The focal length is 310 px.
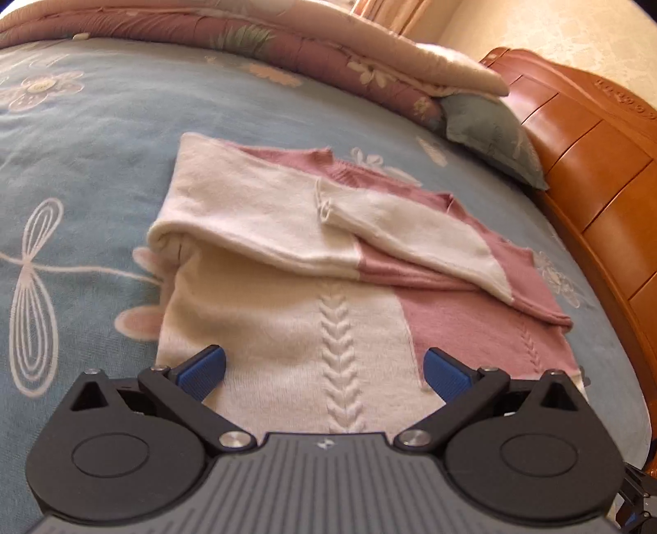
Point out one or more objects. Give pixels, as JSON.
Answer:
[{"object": "wooden headboard", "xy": [608, 173]}]

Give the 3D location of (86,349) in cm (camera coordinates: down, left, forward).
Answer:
(3.5, 11.6, 11.3)

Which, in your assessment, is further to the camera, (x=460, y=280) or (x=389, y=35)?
(x=389, y=35)

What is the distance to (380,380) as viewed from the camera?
170mm

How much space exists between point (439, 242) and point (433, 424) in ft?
0.86

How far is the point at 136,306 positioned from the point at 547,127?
128.8cm

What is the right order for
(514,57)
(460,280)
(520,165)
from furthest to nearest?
(514,57)
(520,165)
(460,280)

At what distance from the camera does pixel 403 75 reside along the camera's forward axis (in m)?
0.73

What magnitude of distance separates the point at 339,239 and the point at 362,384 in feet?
0.38

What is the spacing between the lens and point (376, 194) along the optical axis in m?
0.30

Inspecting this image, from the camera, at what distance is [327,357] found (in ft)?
0.55

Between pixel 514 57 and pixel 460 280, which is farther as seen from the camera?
pixel 514 57

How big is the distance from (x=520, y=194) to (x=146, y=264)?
1.01 meters

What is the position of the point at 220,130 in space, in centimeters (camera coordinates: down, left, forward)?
(-16.5, 11.8, 30.1)

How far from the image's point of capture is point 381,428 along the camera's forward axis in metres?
0.15

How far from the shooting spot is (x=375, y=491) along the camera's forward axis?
0.148ft

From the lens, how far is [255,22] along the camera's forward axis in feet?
1.86

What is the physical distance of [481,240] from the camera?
33.4 cm
